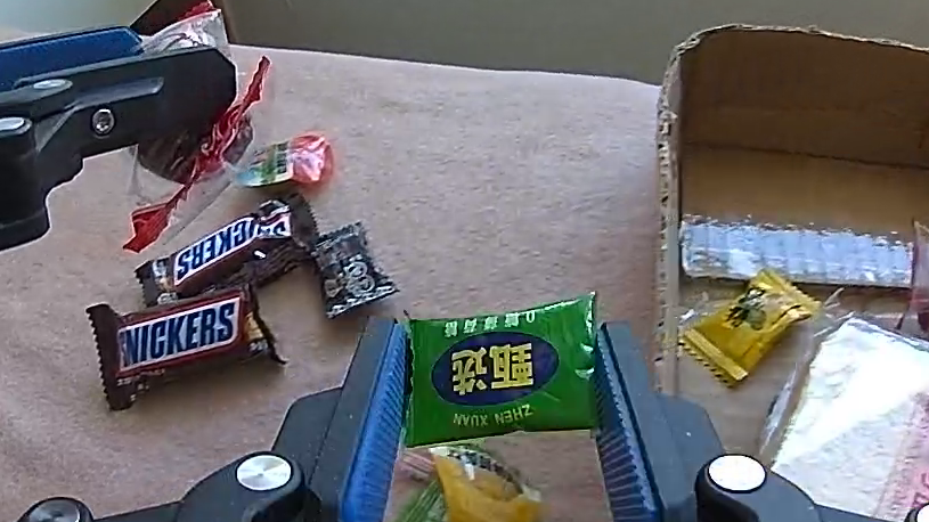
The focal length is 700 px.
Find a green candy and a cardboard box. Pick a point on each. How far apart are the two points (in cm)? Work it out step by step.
Green candy: at (507, 370), depth ≈ 11.2 cm
Cardboard box: at (773, 124), depth ≈ 29.7 cm
Difference across the image ≈ 13.4 cm
Depth difference = 29.7 - 11.2 = 18.5 cm
Straight-line distance = √(difference across the image² + depth difference²) = √(13.4² + 18.5²) = 22.8 cm
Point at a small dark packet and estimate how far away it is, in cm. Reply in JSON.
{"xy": [153, 345], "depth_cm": 23.1}
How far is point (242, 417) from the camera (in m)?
0.231
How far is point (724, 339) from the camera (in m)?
0.231
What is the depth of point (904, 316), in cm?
22.3
